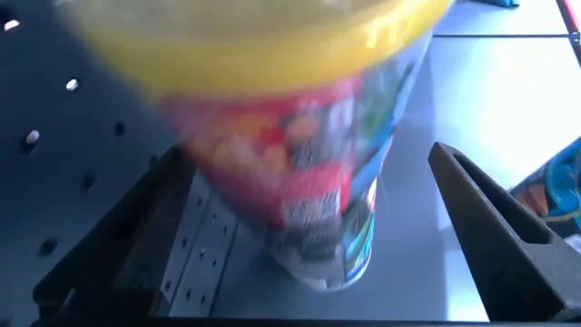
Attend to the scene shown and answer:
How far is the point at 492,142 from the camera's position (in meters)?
0.253

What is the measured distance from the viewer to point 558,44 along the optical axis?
301 mm

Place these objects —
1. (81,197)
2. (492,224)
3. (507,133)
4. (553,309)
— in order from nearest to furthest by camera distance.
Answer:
(553,309) → (492,224) → (81,197) → (507,133)

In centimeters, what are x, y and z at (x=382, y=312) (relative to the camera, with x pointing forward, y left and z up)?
(19.1, -6.0, -9.4)

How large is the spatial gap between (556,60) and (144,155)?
37.8cm

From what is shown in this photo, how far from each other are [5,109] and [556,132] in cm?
34.7

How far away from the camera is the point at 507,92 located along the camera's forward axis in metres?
0.279

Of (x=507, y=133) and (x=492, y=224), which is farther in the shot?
(x=507, y=133)

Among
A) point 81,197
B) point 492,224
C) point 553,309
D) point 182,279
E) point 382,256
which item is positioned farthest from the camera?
point 382,256

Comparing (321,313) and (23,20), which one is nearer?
(23,20)

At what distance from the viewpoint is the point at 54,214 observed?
9.5 cm

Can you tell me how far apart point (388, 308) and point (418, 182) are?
10.3 centimetres

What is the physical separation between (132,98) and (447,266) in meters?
0.213

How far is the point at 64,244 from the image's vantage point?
0.099m

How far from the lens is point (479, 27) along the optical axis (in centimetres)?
33.4

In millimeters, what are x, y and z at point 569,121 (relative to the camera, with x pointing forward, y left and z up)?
(252, -240, 40)

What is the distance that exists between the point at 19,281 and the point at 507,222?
14.2 cm

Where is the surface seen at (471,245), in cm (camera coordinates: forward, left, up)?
(9.3, -5.7, -2.5)

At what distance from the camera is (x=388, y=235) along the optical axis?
21.8 cm

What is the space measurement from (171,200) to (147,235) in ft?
0.055

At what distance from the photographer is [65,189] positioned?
0.319 ft

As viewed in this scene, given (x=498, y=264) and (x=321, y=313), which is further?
(x=321, y=313)

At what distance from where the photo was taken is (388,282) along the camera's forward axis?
20.1cm
